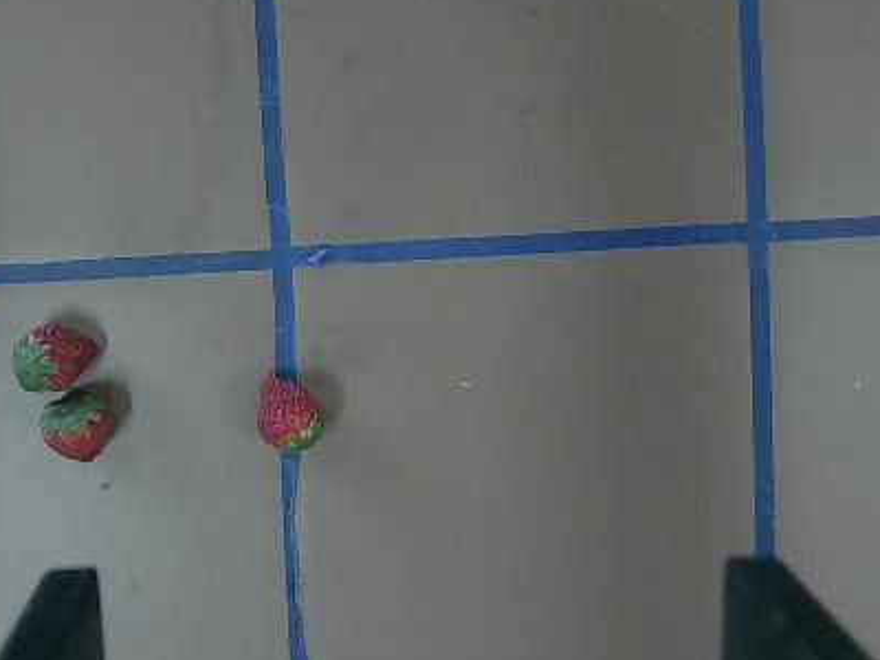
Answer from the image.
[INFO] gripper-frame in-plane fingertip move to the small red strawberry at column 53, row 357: left: 14.4 cm and down: 4.0 cm
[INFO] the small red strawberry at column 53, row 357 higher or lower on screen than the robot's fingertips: higher
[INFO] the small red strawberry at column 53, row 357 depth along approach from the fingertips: 31.4 cm
